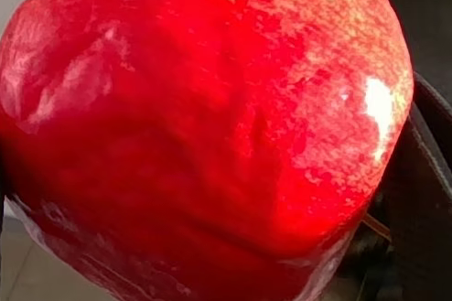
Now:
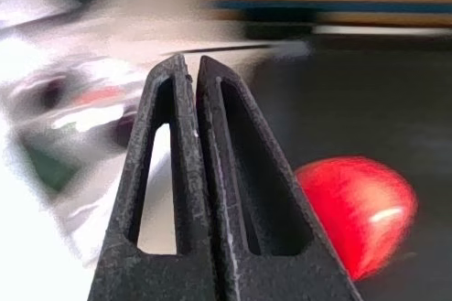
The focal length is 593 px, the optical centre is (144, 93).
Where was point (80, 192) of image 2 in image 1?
hidden
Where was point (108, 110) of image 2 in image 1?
out of view
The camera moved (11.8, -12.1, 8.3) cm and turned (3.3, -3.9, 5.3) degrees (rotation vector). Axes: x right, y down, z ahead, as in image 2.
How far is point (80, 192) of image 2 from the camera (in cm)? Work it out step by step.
Match in image 1: hidden, so can't triangulate
Estimated depth ~ 49.7 cm
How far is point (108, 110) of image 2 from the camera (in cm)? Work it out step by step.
Match in image 1: out of view, so can't triangulate
Estimated depth ~ 55.8 cm
